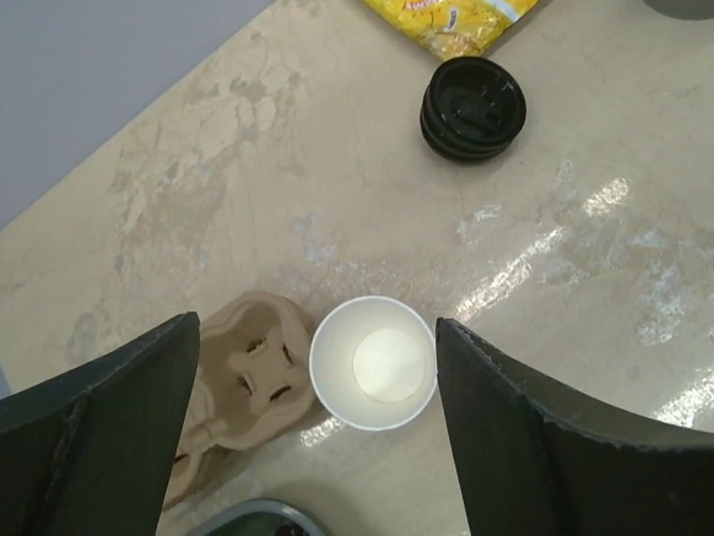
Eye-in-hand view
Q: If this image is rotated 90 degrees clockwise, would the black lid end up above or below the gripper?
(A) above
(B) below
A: B
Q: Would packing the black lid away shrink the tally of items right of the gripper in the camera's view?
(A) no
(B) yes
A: B
